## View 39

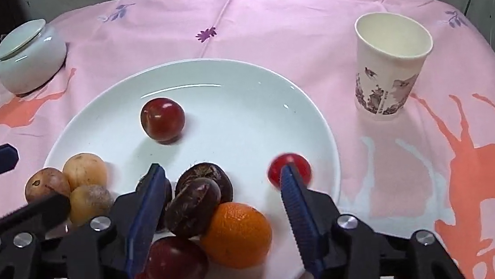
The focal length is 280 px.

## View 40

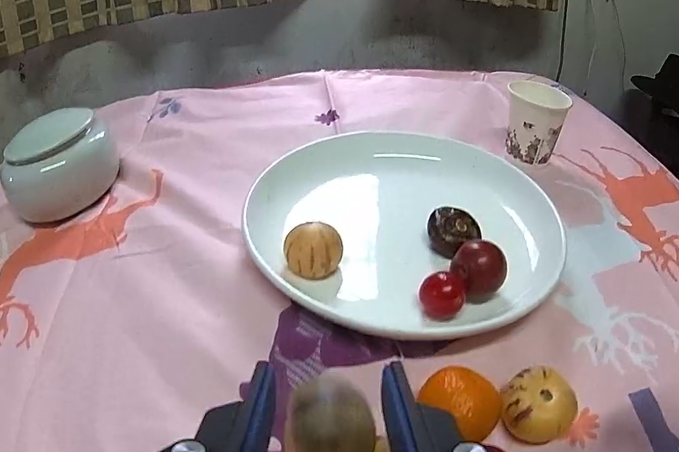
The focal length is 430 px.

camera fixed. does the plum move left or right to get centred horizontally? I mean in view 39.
right
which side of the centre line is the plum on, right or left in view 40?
right
